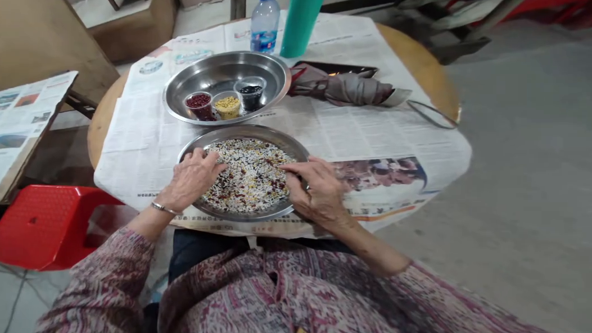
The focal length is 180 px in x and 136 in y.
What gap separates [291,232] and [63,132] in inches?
65.78

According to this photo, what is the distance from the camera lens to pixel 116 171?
307 millimetres

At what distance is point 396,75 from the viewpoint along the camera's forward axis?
1.710 ft

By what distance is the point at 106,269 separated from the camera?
155 mm

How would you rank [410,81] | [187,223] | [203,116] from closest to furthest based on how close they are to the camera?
[187,223] < [203,116] < [410,81]

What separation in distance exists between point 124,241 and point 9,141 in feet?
3.073

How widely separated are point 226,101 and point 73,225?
0.615m

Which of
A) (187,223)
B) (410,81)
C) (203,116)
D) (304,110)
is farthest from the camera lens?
(410,81)

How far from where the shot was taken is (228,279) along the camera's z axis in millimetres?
313

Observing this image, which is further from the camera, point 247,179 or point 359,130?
point 359,130

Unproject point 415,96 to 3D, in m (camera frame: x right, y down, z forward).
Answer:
(0.198, -0.180, 0.499)

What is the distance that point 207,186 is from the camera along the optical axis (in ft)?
0.910

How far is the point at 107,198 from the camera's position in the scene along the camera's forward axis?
387mm

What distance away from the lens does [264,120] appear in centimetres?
43.2

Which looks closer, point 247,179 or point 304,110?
point 247,179

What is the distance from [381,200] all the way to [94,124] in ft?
2.396

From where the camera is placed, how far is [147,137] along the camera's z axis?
0.353 meters

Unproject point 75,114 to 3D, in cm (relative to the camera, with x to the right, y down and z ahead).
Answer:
(-162.3, -56.0, 80.1)

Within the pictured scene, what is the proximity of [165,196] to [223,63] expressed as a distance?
0.386 metres

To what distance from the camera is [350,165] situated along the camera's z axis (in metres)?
0.424

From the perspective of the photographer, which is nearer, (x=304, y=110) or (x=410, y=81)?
(x=304, y=110)

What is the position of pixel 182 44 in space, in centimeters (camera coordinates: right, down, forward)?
(-33.6, -56.6, 50.2)

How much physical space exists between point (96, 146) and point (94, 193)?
0.205m
